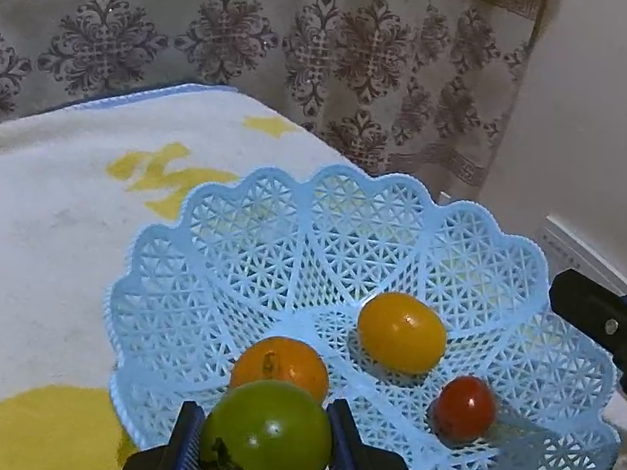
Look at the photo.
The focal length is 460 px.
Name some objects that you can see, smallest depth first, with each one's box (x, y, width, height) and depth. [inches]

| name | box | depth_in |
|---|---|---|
| orange tomato | [229, 337, 100, 66] | 6.9 |
| red cherry tomato | [430, 376, 67, 67] | 7.0 |
| orange tomato | [358, 292, 89, 82] | 7.7 |

